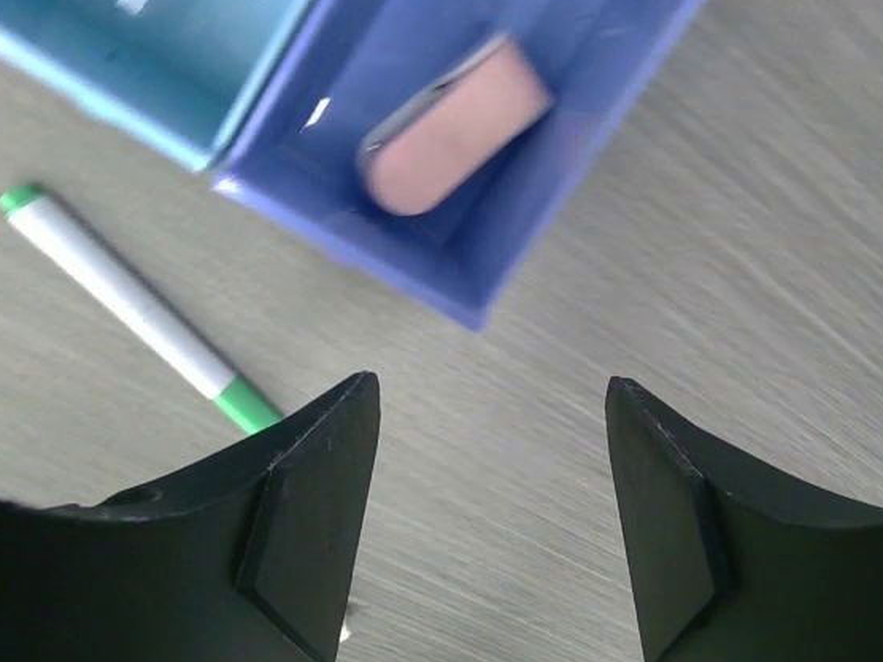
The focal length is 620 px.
Prompt: Which way is the tan eraser at 454,126 from the fingertips, left or right, and how far in inches?
Response: left 0.4 inches

